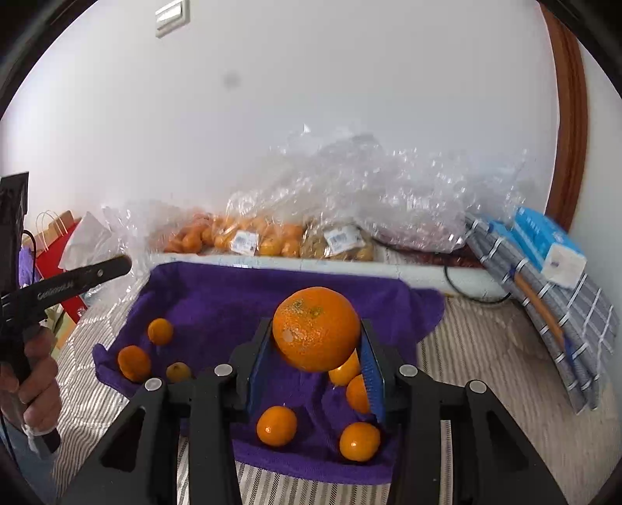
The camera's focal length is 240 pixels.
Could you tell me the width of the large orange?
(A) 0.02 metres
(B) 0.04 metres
(B) 0.04 metres
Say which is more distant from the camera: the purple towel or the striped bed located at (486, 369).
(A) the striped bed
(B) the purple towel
(B) the purple towel
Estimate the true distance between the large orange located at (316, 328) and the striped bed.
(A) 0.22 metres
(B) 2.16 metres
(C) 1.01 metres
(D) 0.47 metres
(A) 0.22 metres
